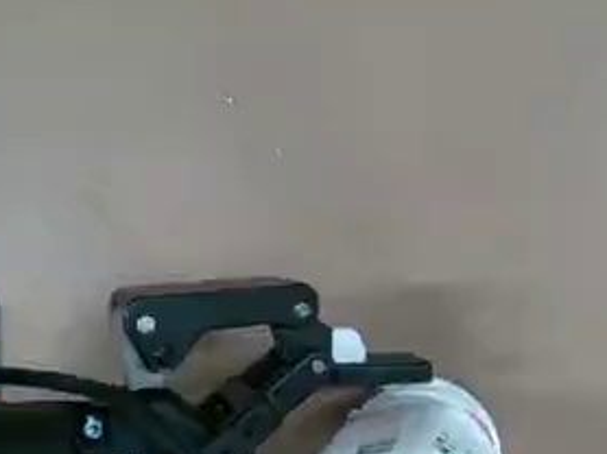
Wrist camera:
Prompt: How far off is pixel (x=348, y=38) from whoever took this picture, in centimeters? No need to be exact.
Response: 36

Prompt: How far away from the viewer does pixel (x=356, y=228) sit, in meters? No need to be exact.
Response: 0.36

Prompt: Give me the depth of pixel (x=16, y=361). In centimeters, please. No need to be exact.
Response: 39

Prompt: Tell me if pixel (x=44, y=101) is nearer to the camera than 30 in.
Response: yes

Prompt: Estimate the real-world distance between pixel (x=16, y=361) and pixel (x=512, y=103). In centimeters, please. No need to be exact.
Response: 24

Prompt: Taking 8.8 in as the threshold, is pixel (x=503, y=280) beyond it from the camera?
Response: yes

